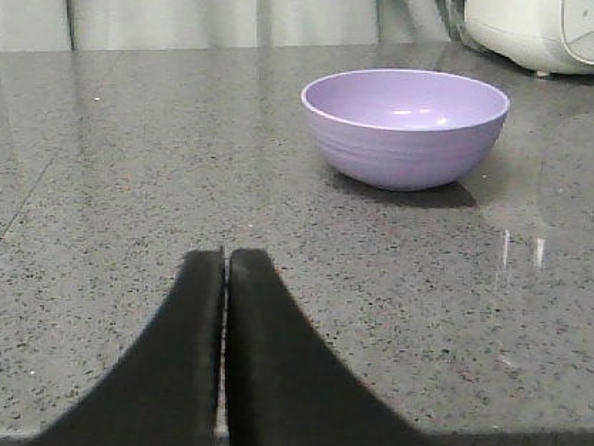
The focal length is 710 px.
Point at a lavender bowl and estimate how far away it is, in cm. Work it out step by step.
Pixel: (402, 130)
Edge pixels: (311, 129), (500, 129)
Size in pixels = 500 − 311 = 189 px
True size ≈ 11.5 cm
Distance from the camera = focal length × true size ÷ size in pixels = 710 × 11.5 ÷ 189 = 43.2 cm
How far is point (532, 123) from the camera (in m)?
0.598
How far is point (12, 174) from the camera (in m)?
0.521
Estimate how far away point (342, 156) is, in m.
0.453
